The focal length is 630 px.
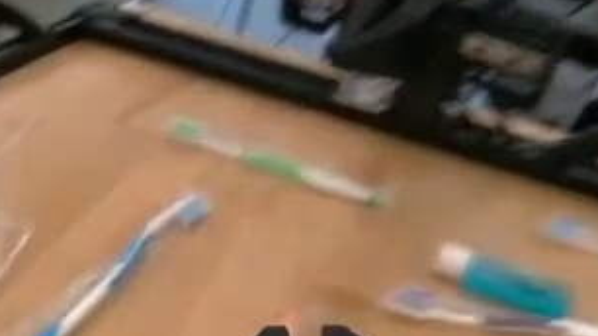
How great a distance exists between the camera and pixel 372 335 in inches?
14.47

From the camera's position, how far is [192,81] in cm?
64.2

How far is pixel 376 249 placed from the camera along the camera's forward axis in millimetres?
453

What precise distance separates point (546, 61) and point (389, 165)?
23.0 cm

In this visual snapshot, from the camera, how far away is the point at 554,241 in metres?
0.537

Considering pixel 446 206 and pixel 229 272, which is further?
pixel 446 206

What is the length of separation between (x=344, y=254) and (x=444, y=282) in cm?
7.1

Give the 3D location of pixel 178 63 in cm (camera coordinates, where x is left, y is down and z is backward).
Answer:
(12.6, -10.8, -66.5)

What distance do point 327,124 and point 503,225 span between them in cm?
19.3

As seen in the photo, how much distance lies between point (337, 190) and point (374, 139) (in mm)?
132

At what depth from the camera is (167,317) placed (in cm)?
33.4

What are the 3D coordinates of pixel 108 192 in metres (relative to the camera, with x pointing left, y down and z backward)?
(0.131, 0.017, -0.427)

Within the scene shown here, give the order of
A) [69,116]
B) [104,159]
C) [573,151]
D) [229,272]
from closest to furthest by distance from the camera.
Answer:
[229,272] → [104,159] → [69,116] → [573,151]

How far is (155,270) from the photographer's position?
1.205 feet

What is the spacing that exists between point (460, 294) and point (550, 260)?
115 mm

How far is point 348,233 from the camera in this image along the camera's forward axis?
463mm

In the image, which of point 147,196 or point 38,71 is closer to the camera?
point 147,196

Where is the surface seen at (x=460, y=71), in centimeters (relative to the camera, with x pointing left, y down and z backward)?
(-9.4, -5.6, -39.0)

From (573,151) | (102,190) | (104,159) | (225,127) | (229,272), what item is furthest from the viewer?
(573,151)

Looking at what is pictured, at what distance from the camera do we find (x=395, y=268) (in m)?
0.439

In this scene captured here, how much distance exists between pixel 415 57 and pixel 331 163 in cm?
19.0

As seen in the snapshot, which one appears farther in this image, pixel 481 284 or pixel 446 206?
pixel 446 206

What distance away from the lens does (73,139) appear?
1.567 ft
